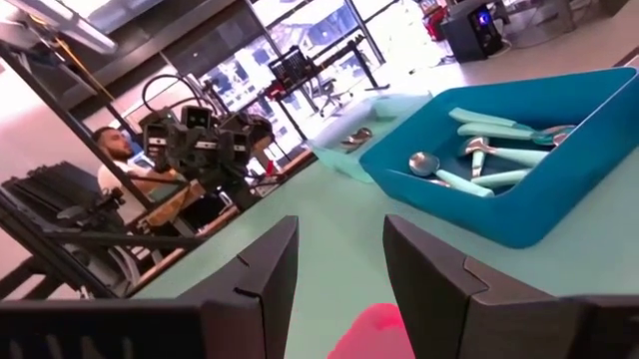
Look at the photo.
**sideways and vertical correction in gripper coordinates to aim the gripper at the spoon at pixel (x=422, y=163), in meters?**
0.135 right / 0.078 down

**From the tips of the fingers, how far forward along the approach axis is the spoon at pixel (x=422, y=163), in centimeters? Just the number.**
34.1

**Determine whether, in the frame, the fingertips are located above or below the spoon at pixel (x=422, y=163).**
below

